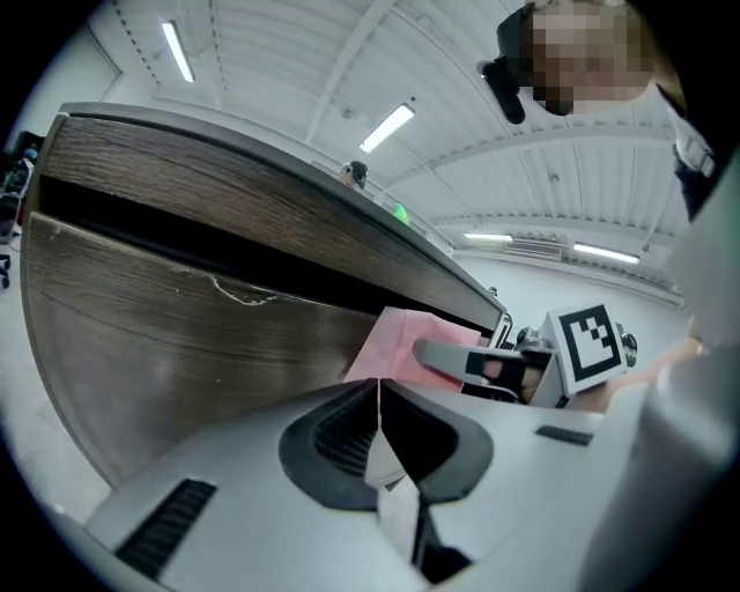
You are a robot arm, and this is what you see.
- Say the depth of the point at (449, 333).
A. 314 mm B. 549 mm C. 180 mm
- C
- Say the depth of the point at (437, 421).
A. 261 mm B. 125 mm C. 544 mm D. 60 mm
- D
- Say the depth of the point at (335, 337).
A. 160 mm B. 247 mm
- A
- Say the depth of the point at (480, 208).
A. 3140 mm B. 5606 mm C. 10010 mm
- A
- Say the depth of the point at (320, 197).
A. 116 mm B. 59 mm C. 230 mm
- A
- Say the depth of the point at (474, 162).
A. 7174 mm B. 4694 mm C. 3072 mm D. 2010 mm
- D
